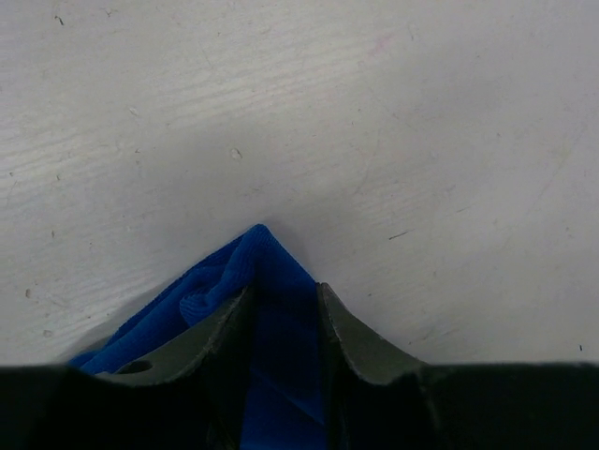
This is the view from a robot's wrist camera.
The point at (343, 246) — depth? I'd estimate 7 in.
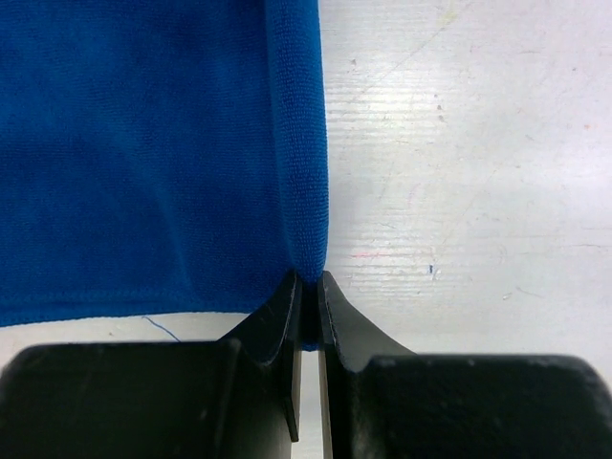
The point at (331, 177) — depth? I'd estimate 7 in.
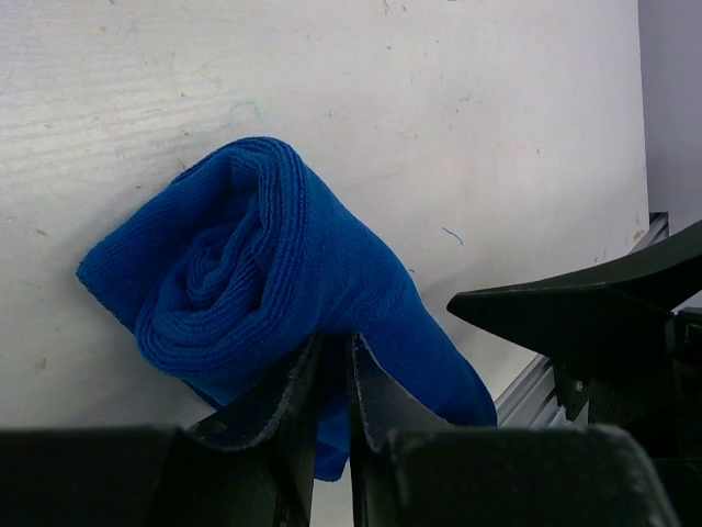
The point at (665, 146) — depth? I'd estimate 23 in.
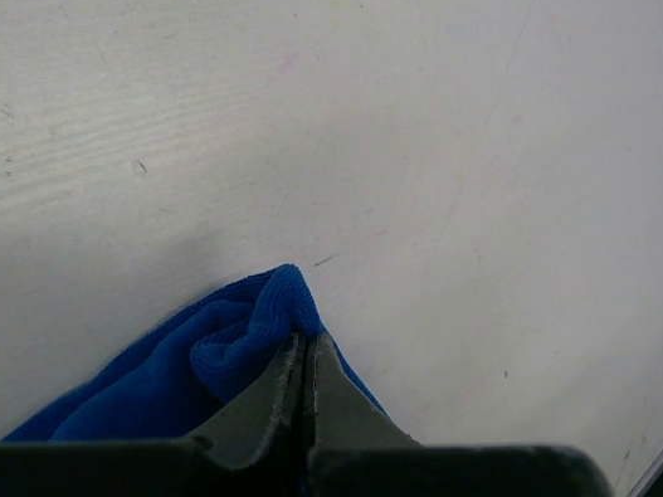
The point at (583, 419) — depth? I'd estimate 13 in.
